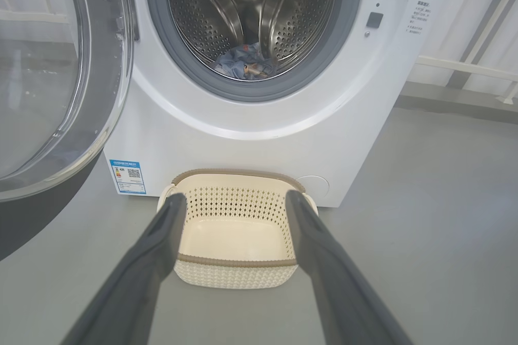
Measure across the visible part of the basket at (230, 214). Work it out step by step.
Real size ~ 22.3 cm
Edges: (225, 288), (233, 170)
Size in the image = sqrt((233 - 225)**2 + (288 - 170)**2) = 118 px
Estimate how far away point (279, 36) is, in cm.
69.1
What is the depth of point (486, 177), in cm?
83.5
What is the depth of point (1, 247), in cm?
23.2
